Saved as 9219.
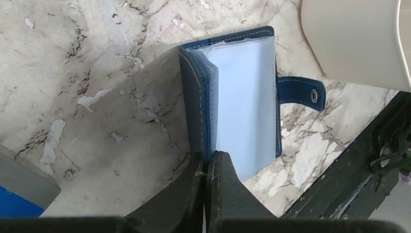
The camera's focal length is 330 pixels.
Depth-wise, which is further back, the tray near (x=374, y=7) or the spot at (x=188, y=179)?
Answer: tray near (x=374, y=7)
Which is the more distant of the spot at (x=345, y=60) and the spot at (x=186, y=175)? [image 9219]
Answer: spot at (x=345, y=60)
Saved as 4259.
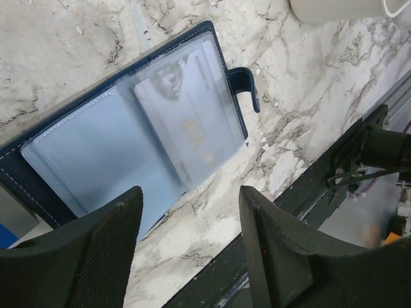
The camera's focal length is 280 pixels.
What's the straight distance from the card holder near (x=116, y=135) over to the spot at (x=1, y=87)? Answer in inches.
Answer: 2.3
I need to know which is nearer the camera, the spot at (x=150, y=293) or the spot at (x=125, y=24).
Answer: spot at (x=125, y=24)
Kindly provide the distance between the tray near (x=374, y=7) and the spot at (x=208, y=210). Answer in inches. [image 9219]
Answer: 7.5
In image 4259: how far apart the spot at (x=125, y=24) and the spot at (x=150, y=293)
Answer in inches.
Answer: 7.9
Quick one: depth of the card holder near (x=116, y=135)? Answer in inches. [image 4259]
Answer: 6.3
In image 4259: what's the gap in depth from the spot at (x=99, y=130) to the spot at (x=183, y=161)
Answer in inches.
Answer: 1.8
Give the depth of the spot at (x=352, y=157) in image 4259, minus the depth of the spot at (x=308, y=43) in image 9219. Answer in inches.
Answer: 5.9
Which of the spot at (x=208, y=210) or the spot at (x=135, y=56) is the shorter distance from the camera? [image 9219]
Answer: spot at (x=208, y=210)
